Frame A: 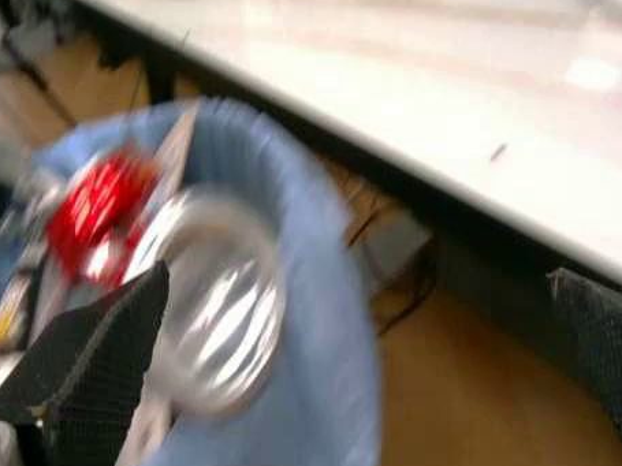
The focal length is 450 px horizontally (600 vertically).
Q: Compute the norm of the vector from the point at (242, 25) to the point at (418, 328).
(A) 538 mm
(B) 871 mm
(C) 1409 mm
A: B
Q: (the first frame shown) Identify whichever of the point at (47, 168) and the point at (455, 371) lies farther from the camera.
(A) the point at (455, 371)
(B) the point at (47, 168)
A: A
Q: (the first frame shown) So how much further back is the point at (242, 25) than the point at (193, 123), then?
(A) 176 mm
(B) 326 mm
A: A
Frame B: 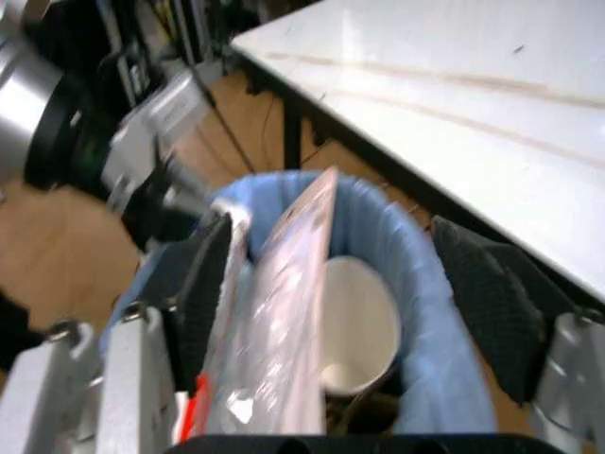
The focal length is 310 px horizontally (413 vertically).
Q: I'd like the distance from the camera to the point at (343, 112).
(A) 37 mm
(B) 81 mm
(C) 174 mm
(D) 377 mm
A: D
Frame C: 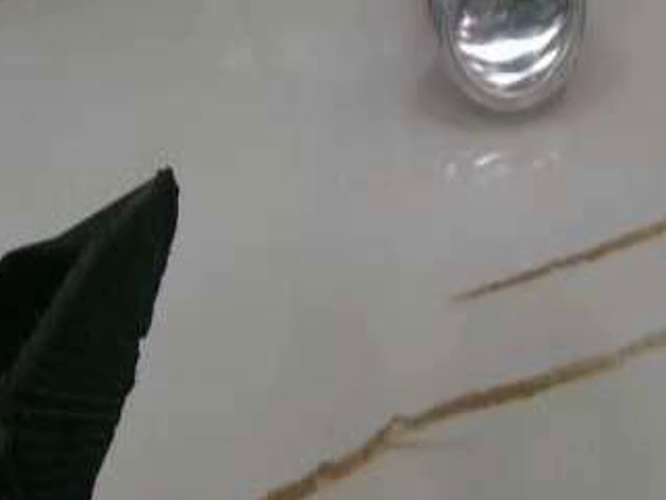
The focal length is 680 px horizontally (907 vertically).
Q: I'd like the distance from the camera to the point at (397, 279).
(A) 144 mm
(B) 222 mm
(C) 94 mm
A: B
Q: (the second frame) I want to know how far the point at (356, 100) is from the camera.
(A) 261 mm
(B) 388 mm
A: B
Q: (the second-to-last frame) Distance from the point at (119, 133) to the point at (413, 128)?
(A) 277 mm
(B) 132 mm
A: A
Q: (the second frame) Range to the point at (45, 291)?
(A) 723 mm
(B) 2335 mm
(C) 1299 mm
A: C
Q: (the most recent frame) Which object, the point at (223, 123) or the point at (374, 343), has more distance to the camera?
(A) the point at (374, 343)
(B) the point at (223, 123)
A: B
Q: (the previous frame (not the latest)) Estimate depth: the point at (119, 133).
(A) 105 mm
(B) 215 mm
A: B
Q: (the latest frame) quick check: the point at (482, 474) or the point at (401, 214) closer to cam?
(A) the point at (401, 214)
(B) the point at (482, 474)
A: B
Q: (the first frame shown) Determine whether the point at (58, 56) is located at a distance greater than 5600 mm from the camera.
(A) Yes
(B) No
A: B
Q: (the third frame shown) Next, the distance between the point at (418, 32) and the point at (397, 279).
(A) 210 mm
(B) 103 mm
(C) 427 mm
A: B
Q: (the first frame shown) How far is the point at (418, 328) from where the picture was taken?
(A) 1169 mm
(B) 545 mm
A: A
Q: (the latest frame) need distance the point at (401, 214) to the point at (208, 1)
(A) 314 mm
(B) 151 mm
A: B
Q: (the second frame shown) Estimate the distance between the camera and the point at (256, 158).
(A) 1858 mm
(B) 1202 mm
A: A
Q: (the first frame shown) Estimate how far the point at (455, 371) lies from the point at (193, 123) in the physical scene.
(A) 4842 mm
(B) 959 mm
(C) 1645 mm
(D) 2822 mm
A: B
